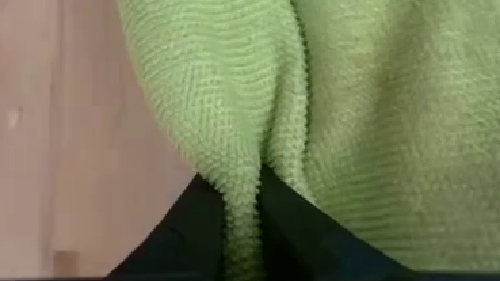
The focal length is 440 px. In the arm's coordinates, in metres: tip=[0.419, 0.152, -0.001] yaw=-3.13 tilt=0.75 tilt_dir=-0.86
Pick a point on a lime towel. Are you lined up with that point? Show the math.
Lime towel: pixel (263, 144)
Where the gripper would land if lowered vertically: (246, 188)
Error right in the image ≈ 0.007 m
Error up in the image ≈ 0.010 m
Image right, in the arm's axes = (cos(yaw), sin(yaw)) = (cos(-3.13), sin(-3.13)) = (-1.000, -0.012)
Image up, in the arm's axes = (-sin(yaw), cos(yaw)) = (0.012, -1.000)
Move = error right × image right + error up × image up = 0.007 × (-1.000, -0.012) + 0.010 × (0.012, -1.000) = (-0.007, -0.010) m
Target = tip + move = (0.419, 0.152) + (-0.007, -0.010) = (0.412, 0.142) m
Length of the move = √((-0.007)² + (-0.010)²) = 0.012 m
Lined up (within 0.02 m)? 0.012 < 0.02, so yes
